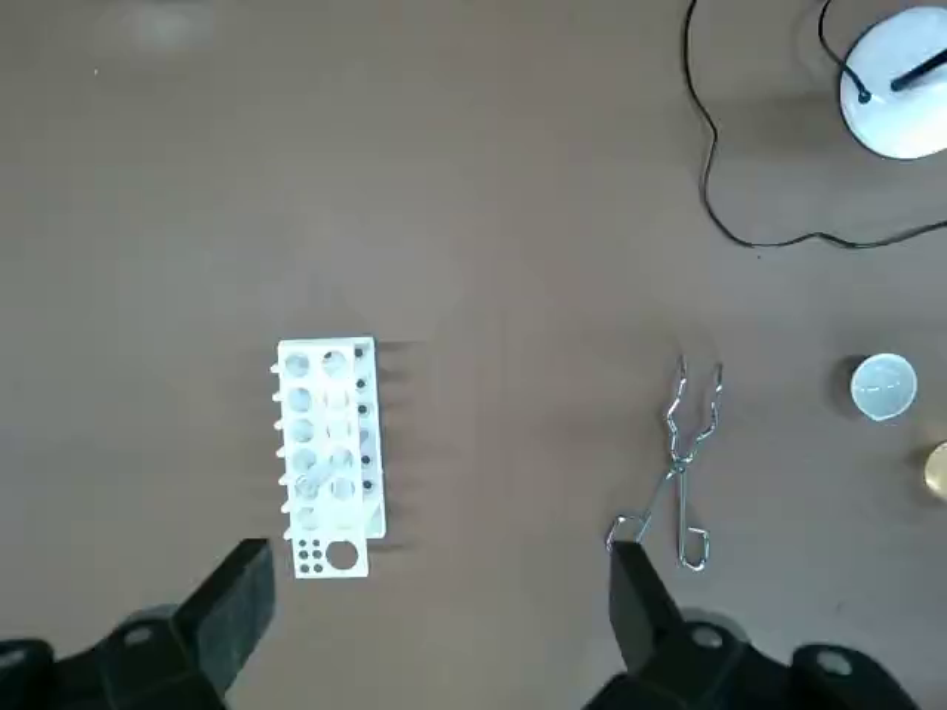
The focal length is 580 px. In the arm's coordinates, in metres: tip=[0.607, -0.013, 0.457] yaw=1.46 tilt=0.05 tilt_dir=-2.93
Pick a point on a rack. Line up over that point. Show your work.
Rack: pixel (329, 457)
Where the gripper would land: (482, 375)
Offset right in the picture: about -0.140 m
Offset up in the picture: about -0.066 m
Picture right, in the arm's axes = (cos(yaw), sin(yaw)) = (cos(1.46), sin(1.46)) = (0.111, 0.994)
Picture up, in the arm's axes = (-sin(yaw), cos(yaw)) = (-0.994, 0.111)
Move = offset right * picture right + offset up * picture up = -0.140 * (0.111, 0.994) + (-0.066) * (-0.994, 0.111) = (0.050, -0.146) m
Goal = tip + move = (0.607, -0.013) + (0.050, -0.146) = (0.657, -0.159) m
Distance to move = sqrt(0.050^2 + (-0.146)^2) = 0.154 m
Lined up before the move (within 0.02 m)? 0.154 >= 0.02, so no
